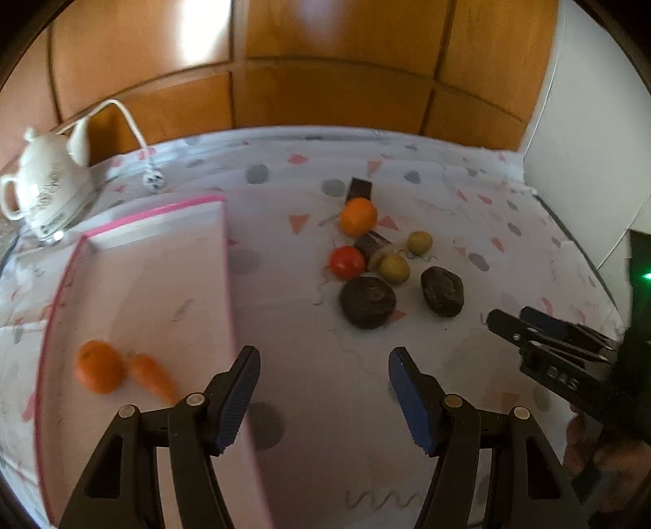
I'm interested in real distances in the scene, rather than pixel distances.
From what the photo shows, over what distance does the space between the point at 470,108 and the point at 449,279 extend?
1.662 ft

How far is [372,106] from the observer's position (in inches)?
15.27

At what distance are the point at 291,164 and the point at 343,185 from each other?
7.3cm

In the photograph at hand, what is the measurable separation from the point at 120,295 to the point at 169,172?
0.243 meters

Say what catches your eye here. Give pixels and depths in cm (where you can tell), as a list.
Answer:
- carrot [151,376]: 12.3 cm
- pink-rimmed tray [221,261]

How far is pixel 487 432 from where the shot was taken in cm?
5.8

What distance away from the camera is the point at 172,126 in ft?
1.052

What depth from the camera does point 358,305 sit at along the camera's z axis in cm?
17.7

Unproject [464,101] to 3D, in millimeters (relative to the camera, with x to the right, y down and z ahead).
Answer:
(319, -410, 385)

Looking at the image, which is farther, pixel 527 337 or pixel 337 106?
pixel 337 106

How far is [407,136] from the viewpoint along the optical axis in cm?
43.3

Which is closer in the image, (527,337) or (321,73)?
(527,337)

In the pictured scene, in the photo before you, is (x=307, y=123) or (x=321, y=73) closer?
(x=321, y=73)

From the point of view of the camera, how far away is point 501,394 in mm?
154

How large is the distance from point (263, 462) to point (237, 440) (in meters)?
0.021

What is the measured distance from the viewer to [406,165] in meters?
0.337

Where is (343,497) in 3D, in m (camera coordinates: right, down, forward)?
(0.012, 0.128, 0.109)

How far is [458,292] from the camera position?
0.638 ft
